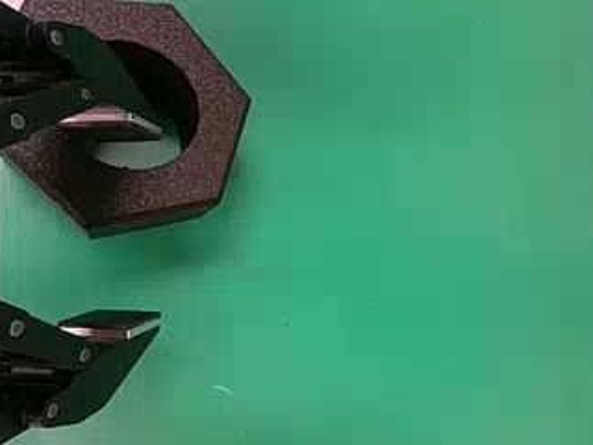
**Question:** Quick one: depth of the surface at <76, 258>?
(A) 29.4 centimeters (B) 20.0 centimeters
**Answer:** (B) 20.0 centimeters

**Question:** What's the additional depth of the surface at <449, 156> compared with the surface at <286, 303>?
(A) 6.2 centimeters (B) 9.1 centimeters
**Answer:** (A) 6.2 centimeters

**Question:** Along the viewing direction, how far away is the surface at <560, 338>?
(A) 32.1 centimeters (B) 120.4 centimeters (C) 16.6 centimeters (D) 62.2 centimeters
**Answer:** (A) 32.1 centimeters

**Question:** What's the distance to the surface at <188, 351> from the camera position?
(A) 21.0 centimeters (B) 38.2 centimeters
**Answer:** (A) 21.0 centimeters

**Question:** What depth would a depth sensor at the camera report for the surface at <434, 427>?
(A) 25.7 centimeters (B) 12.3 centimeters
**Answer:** (A) 25.7 centimeters

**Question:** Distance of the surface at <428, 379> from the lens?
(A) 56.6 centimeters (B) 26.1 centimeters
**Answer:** (B) 26.1 centimeters

